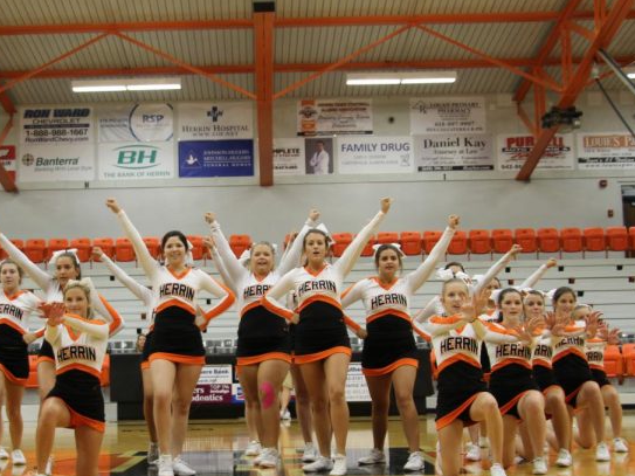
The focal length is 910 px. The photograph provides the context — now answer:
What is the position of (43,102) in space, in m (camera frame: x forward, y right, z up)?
(22.32, -6.83, 3.39)

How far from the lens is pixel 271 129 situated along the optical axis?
20.8m

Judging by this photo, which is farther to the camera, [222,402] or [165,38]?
[165,38]

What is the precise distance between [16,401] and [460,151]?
55.3ft

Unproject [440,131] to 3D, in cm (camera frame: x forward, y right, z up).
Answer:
(2294, 303, 264)

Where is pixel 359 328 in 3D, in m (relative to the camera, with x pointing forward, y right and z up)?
(7.62, 0.35, -0.75)

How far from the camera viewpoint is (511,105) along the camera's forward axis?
23.1 meters

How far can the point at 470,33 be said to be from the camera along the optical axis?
20.5 meters

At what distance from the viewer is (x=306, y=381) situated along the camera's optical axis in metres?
6.93

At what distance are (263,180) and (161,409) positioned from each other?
1580 cm

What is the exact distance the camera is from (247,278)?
7530 millimetres

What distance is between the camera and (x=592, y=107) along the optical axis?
909 inches

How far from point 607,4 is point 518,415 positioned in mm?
14899

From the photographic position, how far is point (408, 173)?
2274cm

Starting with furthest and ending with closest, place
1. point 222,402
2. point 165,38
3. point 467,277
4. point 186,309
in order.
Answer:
point 165,38, point 222,402, point 467,277, point 186,309

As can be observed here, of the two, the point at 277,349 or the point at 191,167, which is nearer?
the point at 277,349

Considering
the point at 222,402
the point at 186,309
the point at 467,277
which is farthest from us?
the point at 222,402

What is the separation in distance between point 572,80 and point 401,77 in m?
3.69

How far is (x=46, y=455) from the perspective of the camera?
609 cm

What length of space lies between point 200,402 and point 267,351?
666cm

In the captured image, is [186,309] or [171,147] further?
[171,147]

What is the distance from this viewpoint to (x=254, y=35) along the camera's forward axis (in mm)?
18990

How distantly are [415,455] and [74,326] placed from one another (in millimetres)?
2783
